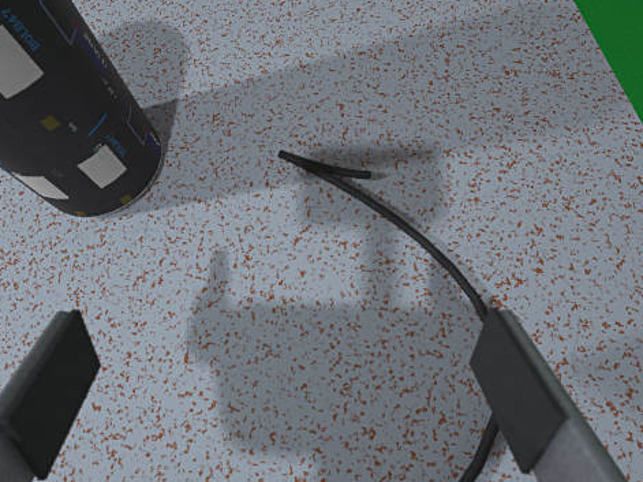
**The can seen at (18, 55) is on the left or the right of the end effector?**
left

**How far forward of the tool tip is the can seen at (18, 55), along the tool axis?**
7 cm

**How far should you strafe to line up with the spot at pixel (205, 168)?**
left by 4 cm

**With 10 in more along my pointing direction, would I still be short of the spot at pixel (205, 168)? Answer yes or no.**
no

